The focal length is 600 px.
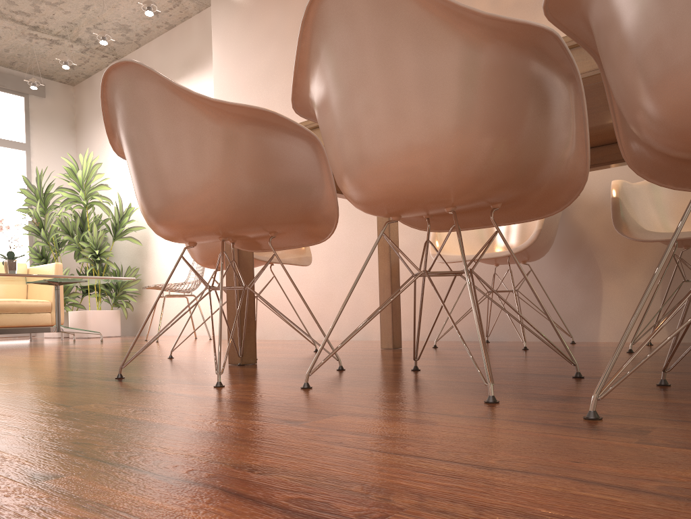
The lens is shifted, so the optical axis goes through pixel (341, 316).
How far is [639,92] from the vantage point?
92 cm

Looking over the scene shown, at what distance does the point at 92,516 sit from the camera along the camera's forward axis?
0.53 metres

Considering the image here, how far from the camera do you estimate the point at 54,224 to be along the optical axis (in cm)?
657

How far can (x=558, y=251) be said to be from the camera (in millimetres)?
3144

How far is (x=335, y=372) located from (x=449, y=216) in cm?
58

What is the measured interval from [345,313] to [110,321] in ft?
12.3

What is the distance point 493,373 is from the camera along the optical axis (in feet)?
5.42

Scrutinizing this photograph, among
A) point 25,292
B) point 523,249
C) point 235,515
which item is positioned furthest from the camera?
point 25,292

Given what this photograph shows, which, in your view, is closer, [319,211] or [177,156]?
[177,156]

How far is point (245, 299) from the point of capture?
2.21 metres

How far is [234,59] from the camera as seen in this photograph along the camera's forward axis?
482cm

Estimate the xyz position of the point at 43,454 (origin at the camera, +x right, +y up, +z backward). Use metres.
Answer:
(-0.40, -0.18, -0.79)

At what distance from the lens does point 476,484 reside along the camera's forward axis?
598mm

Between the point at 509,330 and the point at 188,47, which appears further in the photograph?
the point at 188,47

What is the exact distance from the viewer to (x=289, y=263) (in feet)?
8.74

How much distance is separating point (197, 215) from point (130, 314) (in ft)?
20.0

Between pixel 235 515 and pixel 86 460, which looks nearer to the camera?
pixel 235 515

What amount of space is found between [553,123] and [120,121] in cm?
117

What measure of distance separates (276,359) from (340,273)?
180 centimetres

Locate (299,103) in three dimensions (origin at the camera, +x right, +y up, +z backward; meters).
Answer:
(-0.11, 0.54, -1.51)

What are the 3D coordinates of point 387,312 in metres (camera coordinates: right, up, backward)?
(0.23, 0.02, -2.92)

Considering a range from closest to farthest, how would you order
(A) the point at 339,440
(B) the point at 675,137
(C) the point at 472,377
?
(A) the point at 339,440 → (B) the point at 675,137 → (C) the point at 472,377

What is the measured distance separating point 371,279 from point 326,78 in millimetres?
2657
